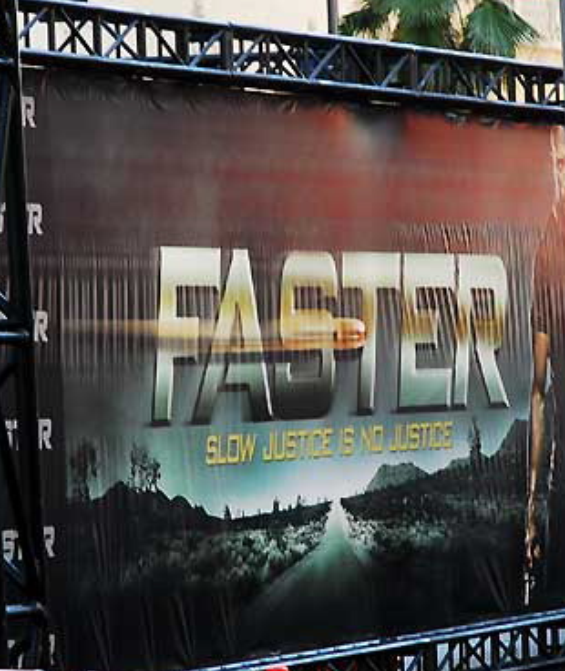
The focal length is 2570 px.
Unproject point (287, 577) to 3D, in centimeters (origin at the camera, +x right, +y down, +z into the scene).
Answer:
(3, 149, 1600)

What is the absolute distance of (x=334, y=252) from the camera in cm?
1643

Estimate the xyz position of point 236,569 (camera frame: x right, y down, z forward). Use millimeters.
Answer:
(-280, 1411, 15593)

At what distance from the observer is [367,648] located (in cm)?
1649

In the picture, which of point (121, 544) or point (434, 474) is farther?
point (434, 474)

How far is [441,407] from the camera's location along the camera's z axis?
57.2ft

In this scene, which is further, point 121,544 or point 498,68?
point 498,68

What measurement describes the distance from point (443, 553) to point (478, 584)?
1.59ft

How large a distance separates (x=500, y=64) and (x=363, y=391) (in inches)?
118

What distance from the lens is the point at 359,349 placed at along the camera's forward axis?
16.7m

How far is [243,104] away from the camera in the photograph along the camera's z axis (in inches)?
620

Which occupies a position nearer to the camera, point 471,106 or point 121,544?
point 121,544

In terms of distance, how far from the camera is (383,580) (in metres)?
16.8

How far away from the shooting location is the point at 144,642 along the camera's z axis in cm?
1479

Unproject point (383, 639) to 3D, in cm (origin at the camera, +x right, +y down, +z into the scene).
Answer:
(66, 197, 1678)

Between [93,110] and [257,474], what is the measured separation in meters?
2.60

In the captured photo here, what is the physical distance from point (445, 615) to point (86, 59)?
16.6 ft

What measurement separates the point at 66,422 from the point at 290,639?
2409mm

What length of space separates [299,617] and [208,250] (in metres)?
2.41

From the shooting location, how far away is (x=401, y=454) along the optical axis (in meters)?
17.0

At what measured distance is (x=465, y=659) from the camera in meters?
17.8
